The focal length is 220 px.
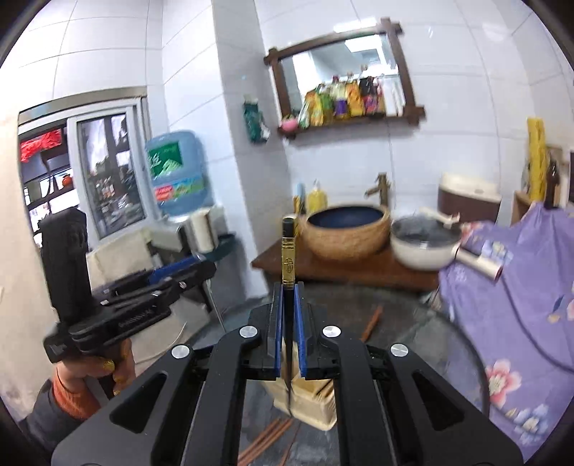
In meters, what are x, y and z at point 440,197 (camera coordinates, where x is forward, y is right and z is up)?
(0.758, 0.645, 0.143)

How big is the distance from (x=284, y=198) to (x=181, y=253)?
639 mm

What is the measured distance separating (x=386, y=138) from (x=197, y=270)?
3.431 feet

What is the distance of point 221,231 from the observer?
106.9cm

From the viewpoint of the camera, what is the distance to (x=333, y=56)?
33.94 inches

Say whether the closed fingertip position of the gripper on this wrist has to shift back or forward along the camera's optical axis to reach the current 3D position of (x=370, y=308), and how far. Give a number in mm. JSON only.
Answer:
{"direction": "forward", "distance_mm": 446}

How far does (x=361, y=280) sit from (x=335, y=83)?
0.90 m

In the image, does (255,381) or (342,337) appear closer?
(342,337)

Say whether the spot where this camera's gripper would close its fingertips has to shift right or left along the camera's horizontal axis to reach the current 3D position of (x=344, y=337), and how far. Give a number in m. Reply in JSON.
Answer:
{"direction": "right", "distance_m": 0.021}

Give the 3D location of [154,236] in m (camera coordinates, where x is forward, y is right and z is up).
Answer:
(0.979, -0.675, -0.023)

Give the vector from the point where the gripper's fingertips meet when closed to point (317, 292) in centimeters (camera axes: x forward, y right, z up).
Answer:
(58.0, 10.1, -16.5)

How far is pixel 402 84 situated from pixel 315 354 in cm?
111.3

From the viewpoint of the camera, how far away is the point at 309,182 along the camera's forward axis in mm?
1228

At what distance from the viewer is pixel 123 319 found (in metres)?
0.11

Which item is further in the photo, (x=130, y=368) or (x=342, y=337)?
(x=130, y=368)

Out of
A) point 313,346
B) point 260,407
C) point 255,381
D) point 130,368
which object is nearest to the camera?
point 313,346

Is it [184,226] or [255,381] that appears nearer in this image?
[255,381]

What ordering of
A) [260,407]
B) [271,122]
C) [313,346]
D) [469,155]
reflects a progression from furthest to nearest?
[271,122], [469,155], [260,407], [313,346]

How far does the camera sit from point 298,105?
1.08 metres

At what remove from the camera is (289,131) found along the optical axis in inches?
42.17

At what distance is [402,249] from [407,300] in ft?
0.61

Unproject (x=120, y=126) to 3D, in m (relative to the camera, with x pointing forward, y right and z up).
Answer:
(0.862, -0.927, 0.587)

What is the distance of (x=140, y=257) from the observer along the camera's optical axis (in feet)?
3.23

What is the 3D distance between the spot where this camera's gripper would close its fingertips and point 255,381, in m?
0.42

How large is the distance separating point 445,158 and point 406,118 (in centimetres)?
26.9

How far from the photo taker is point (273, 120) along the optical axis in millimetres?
1126

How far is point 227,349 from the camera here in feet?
0.22
